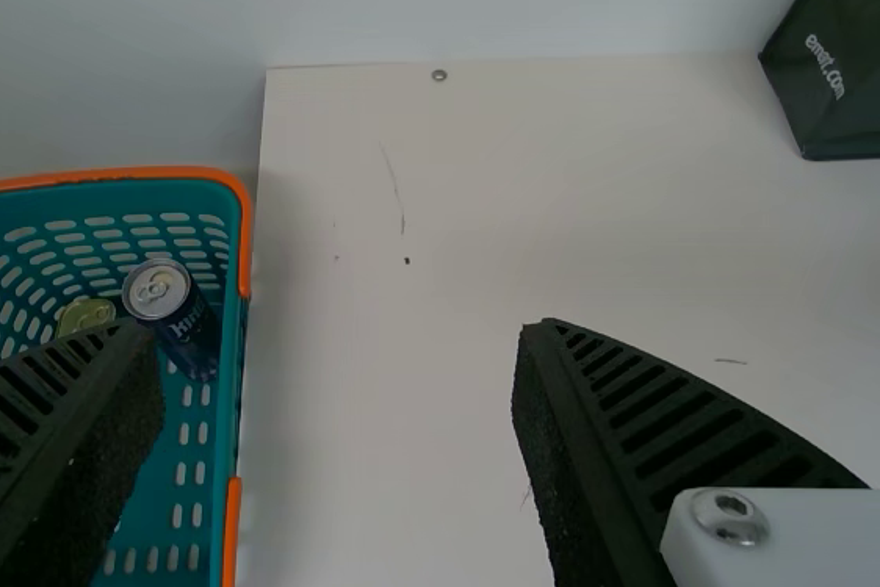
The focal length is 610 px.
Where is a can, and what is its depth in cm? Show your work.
Location: (88, 312)
Edges: (59, 321), (112, 304)
Size in the image = sqrt((112 - 59)**2 + (321 - 304)**2) = 56 px
Physical size ~ 5.3 cm
Depth = focal length * physical size / size in the image = 610 * 5.3 / 56 = 57.7 cm
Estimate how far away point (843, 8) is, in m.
0.488
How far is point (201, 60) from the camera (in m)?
0.585
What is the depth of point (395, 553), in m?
0.403
